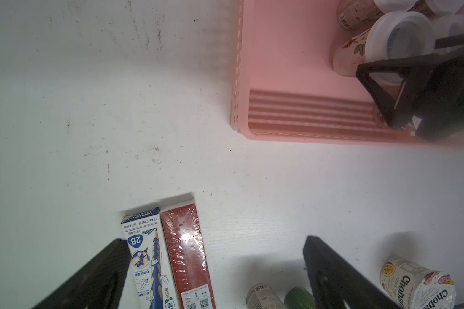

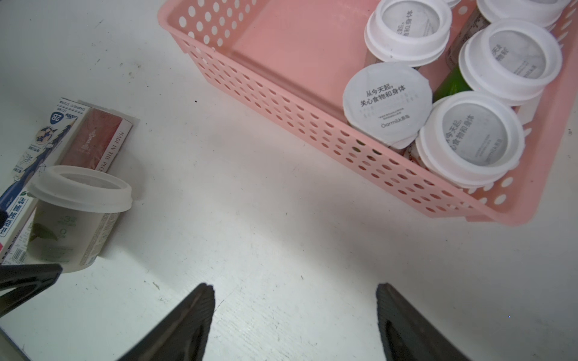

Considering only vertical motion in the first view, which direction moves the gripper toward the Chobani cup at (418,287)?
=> down
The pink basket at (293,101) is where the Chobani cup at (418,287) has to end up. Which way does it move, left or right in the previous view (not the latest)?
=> left
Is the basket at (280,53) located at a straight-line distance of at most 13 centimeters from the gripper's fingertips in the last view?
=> nope
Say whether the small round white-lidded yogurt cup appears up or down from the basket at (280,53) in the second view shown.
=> down
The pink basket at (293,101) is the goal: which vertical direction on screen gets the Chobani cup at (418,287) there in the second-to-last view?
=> up
